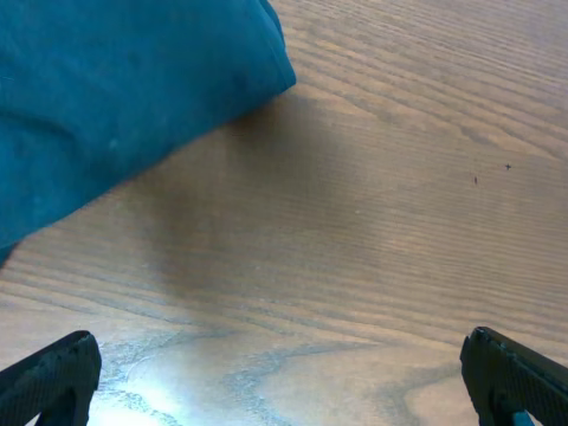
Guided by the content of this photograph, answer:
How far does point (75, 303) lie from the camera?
24.8 cm

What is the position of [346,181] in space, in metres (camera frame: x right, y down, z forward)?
(0.049, -0.025, 0.308)

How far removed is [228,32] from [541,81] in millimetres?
316

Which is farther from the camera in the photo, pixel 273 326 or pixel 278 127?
pixel 278 127

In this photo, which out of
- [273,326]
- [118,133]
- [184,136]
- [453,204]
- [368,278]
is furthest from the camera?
[453,204]

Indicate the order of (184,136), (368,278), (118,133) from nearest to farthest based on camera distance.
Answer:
(118,133) → (184,136) → (368,278)

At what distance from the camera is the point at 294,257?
286 mm

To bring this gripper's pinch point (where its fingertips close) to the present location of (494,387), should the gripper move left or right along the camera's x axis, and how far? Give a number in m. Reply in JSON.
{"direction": "right", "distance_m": 0.047}

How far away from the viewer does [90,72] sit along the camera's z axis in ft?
0.680

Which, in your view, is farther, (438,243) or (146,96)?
(438,243)

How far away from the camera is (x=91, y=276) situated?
25.3 cm

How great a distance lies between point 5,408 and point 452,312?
30.4cm

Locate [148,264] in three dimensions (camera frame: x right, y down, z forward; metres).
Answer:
(-0.093, 0.035, 0.263)

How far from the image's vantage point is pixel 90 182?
21.8 cm

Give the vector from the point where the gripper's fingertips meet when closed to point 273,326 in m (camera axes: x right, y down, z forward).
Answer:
(-0.006, 0.046, 0.177)

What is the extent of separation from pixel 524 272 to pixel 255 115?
0.862 feet

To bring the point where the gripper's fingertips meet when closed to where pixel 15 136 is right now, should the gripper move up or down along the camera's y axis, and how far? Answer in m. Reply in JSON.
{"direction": "up", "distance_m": 0.072}

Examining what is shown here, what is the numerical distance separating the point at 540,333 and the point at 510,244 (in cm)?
7.6

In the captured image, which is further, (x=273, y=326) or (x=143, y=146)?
(x=273, y=326)

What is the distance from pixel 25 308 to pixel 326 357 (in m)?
0.202

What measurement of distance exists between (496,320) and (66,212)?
0.324 metres

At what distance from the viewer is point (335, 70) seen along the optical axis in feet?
1.076

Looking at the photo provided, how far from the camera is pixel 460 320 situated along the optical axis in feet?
0.997

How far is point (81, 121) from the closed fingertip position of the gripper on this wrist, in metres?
0.176

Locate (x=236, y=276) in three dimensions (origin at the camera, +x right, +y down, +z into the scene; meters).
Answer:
(-0.034, 0.045, 0.274)

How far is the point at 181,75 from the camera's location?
0.233 meters

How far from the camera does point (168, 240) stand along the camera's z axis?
26.9 cm
